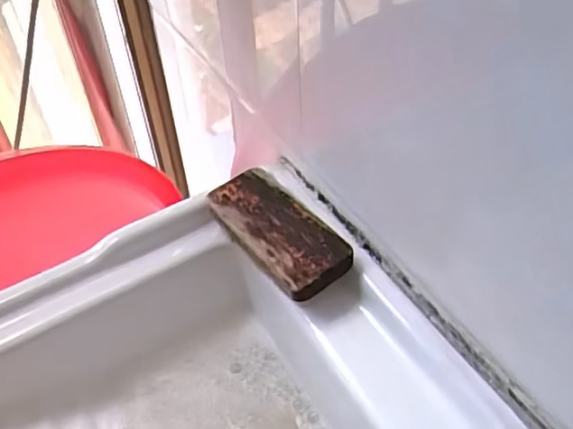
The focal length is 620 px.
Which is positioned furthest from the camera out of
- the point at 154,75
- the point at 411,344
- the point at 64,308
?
the point at 154,75

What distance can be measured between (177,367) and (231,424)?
78 millimetres

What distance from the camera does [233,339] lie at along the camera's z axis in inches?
23.46

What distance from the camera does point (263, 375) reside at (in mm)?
568

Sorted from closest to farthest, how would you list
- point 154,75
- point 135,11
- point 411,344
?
1. point 411,344
2. point 135,11
3. point 154,75

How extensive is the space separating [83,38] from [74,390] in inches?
16.46

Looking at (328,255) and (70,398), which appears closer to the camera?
(328,255)

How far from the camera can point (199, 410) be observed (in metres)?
0.549

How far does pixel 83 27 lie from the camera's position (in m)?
0.725

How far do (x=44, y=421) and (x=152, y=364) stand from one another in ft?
0.334

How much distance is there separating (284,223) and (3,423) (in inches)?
11.53

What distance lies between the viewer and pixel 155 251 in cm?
55.2

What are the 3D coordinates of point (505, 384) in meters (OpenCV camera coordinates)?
(0.149, 0.116, 0.418)

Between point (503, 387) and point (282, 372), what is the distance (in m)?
0.208

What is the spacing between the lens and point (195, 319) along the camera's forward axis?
594 mm

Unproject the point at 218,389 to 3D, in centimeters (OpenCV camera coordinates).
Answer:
(-6.1, 15.9, 55.8)

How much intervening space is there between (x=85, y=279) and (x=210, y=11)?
0.446 metres

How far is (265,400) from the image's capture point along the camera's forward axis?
0.548 meters

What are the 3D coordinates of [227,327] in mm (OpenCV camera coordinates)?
(-57, 110, 597)

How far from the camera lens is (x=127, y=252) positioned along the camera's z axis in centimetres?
54.6

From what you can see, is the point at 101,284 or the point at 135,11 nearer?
the point at 101,284

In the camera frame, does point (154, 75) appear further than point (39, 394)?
Yes

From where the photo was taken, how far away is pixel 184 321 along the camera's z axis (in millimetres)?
591
